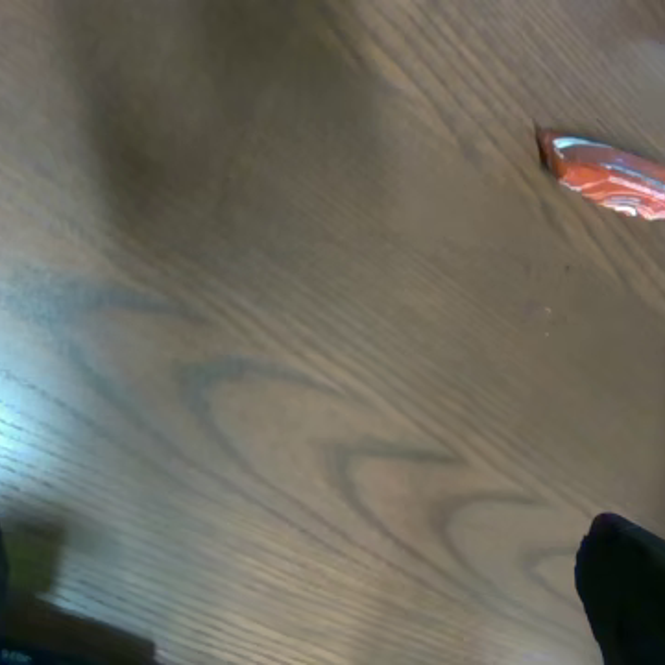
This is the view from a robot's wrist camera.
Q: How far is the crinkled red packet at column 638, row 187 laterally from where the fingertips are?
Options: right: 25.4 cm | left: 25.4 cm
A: right: 25.4 cm
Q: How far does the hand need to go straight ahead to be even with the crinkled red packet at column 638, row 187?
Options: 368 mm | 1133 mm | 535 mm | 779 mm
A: 368 mm
